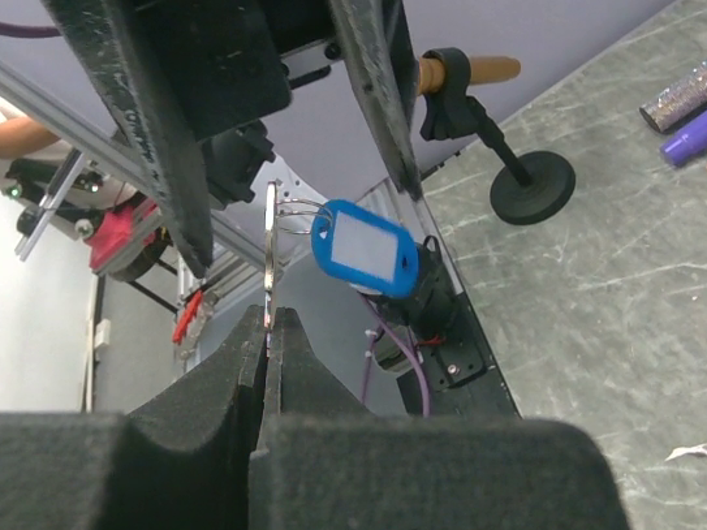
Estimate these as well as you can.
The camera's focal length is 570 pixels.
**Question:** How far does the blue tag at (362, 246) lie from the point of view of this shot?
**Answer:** around 60.1 cm

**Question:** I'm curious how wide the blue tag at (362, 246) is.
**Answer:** around 7.6 cm

